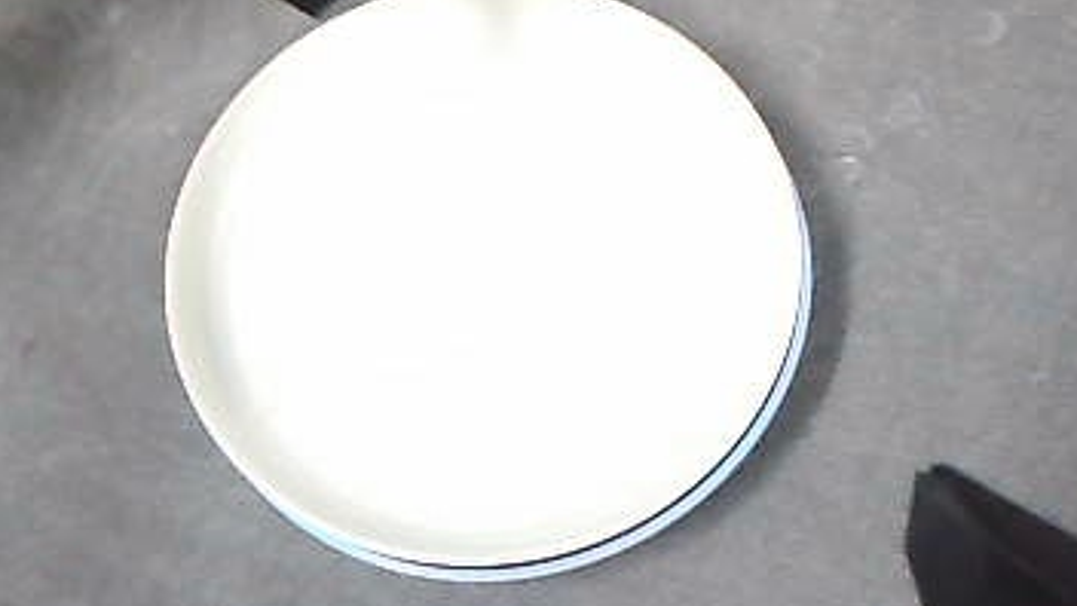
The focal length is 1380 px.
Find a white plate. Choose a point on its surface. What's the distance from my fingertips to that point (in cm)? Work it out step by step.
Where the fingertips would meet: at (412, 513), depth ≈ 12.3 cm
White plate: at (488, 276), depth ≈ 46.4 cm
Forward = object depth - fingertip depth = 46.4 - 12.3 = 34.1 cm
Right of the fingertips ≈ 2.8 cm
Down from the fingertips ≈ 0.2 cm
Straight-line distance = sqrt(forward^2 + right^2 + down^2) = sqrt(34.1^2 + 2.8^2 + 0.2^2) = 34.2 cm
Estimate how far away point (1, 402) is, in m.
0.49
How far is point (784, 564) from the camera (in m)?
0.40
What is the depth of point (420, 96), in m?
0.49
